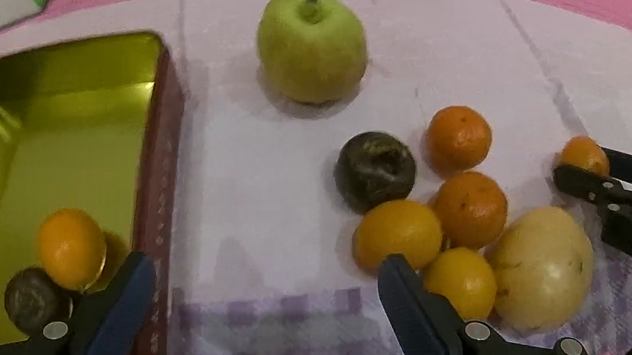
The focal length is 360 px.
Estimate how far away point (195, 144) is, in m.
0.205
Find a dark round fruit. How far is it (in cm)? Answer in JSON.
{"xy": [374, 170], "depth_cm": 17.0}
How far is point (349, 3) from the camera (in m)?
0.261
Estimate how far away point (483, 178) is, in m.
0.159
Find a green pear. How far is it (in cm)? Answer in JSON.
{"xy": [312, 49], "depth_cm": 17.2}
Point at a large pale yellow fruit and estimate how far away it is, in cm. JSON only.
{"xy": [542, 267], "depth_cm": 12.3}
